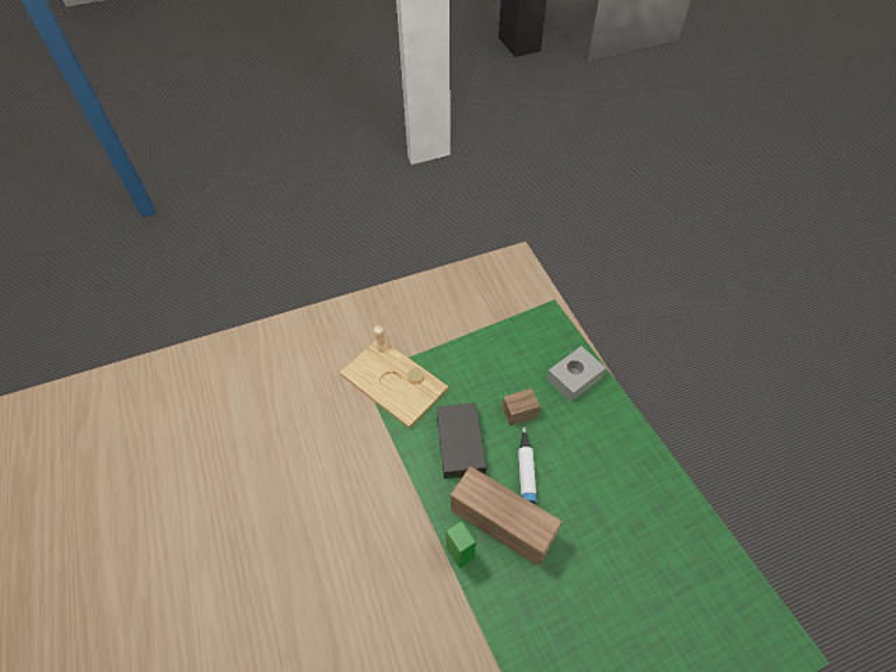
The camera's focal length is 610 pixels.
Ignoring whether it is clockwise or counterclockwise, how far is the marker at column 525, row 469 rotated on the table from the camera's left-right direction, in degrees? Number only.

89

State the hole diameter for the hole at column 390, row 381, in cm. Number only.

3

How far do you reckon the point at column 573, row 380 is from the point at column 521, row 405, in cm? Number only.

8

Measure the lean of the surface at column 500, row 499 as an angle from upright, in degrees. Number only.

90

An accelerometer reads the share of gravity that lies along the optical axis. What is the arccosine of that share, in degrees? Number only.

36

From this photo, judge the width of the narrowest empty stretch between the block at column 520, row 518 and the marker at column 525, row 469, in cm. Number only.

1

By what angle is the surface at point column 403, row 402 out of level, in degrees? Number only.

0

